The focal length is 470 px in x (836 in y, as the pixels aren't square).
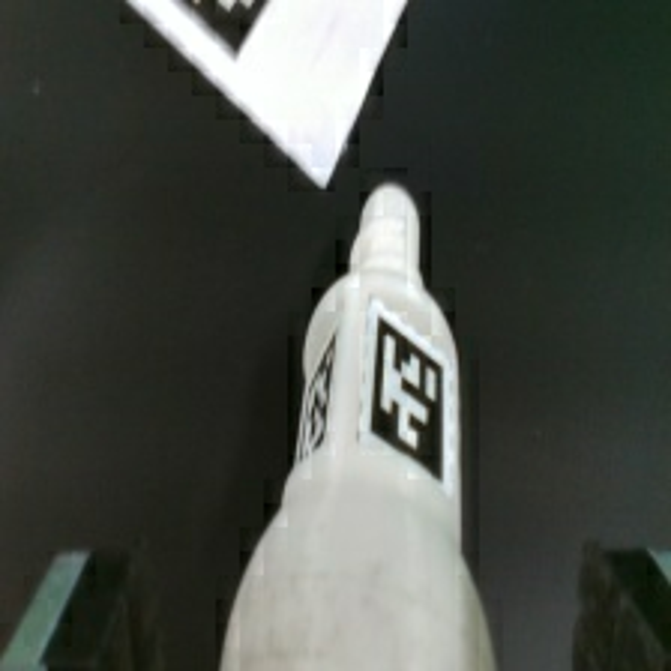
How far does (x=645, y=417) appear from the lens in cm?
17.5

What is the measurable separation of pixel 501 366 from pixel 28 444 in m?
0.157

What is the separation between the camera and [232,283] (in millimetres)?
169

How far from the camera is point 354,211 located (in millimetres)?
185

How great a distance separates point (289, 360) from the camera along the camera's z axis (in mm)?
163

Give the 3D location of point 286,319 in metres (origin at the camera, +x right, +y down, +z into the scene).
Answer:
(-0.019, -0.002, 0.167)

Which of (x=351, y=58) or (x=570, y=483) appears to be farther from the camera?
(x=351, y=58)

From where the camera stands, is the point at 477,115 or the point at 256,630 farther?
the point at 477,115

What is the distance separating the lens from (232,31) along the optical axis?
0.663ft

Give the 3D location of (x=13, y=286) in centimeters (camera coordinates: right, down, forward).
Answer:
(-10.8, -0.8, 15.7)

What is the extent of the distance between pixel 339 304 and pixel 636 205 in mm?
153

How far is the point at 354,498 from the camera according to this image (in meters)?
0.097

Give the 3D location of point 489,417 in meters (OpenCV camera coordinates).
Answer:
(0.053, 0.017, 0.167)

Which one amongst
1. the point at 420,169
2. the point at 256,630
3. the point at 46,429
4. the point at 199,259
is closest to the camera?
the point at 256,630

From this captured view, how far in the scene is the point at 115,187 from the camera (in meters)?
0.174

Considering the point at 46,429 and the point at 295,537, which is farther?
the point at 46,429

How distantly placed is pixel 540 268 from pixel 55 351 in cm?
17.6

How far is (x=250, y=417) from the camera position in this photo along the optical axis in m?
0.155

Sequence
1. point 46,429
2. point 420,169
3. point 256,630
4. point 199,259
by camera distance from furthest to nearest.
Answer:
point 420,169 > point 199,259 > point 46,429 > point 256,630

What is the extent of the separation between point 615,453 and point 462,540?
2.45 inches

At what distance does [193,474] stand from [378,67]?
126mm

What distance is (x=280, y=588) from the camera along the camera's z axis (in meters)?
0.088

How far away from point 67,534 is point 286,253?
0.281 feet
